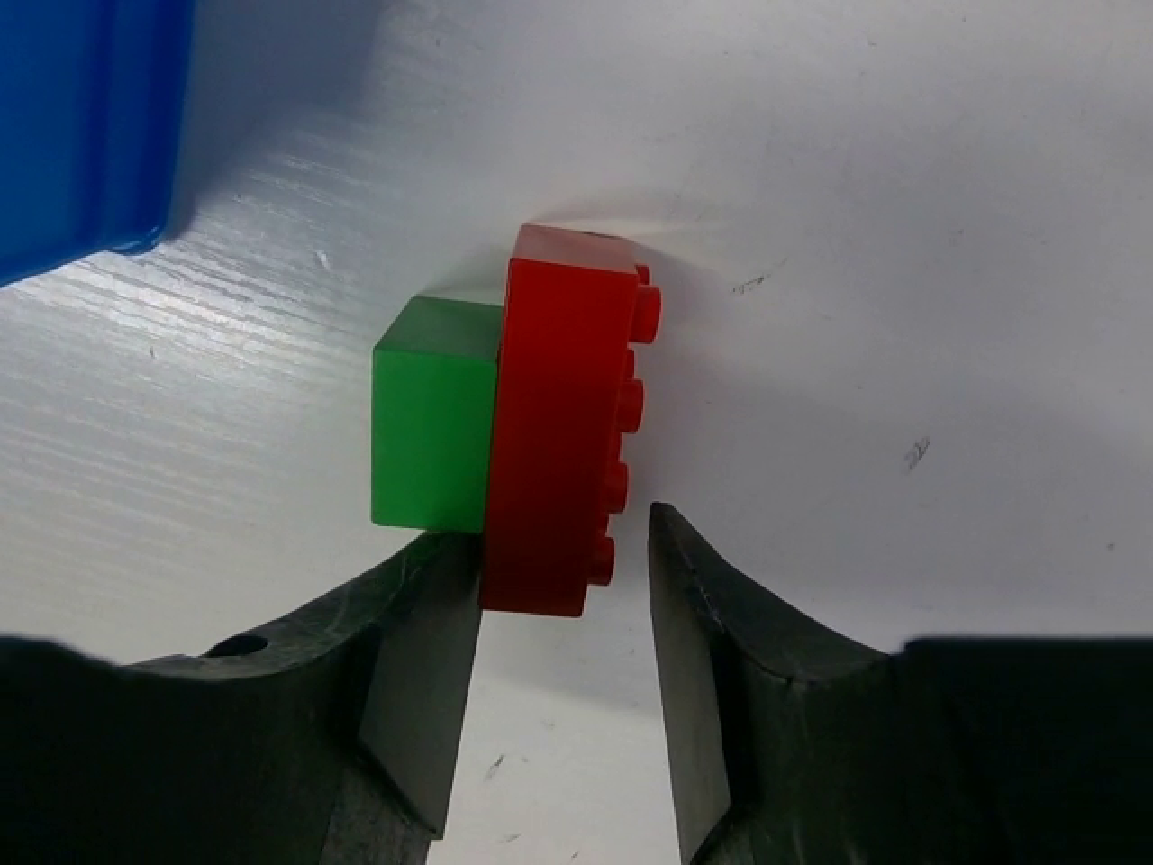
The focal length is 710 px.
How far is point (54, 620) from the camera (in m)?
0.165
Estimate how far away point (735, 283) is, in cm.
13.6
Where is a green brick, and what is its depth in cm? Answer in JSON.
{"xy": [433, 442], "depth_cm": 11.4}
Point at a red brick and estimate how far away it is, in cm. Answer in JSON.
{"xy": [559, 433], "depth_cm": 11.3}
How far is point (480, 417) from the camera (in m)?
0.112
